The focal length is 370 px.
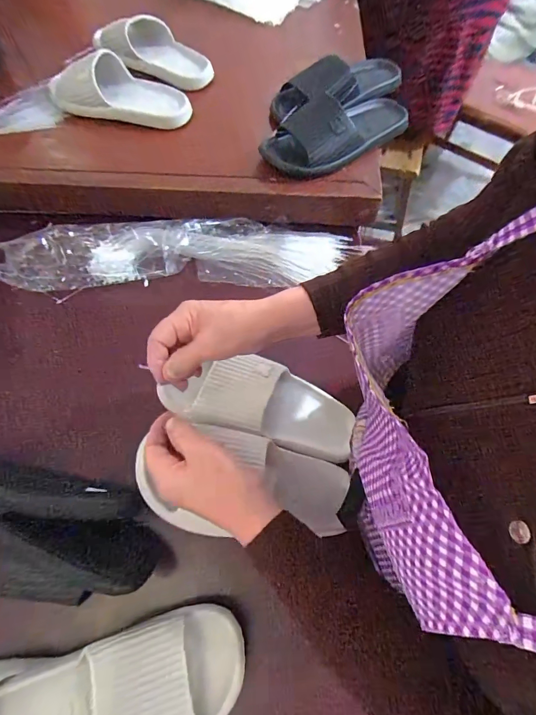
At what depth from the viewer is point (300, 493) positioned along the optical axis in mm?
439

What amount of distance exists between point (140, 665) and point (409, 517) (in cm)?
31.1

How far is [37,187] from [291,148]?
41.9cm

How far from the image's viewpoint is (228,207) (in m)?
0.630

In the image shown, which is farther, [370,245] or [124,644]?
[370,245]

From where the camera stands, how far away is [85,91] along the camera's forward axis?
0.639 meters

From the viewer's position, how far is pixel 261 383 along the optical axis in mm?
436

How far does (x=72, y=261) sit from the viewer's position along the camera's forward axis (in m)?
0.583

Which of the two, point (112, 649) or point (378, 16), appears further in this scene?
point (378, 16)

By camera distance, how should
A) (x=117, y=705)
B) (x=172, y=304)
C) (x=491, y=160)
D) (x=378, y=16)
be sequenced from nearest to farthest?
(x=117, y=705) → (x=172, y=304) → (x=378, y=16) → (x=491, y=160)

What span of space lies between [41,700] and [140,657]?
0.104 meters

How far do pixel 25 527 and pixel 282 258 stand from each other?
0.505 m

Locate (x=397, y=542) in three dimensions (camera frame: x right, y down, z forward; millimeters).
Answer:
(74, 106, 214)

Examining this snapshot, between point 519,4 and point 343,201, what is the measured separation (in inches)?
92.32

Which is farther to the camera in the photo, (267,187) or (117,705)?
(267,187)

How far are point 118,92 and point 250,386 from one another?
59.1 centimetres

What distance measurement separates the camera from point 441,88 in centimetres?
105.7

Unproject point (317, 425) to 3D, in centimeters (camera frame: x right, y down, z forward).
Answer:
(6.5, 8.9, 48.5)

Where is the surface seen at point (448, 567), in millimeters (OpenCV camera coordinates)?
(85, 99, 176)

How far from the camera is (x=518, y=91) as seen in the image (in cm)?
144.5

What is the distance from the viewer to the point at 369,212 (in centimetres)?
63.2

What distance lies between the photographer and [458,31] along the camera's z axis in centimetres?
93.0

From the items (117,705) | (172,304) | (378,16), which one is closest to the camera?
(117,705)
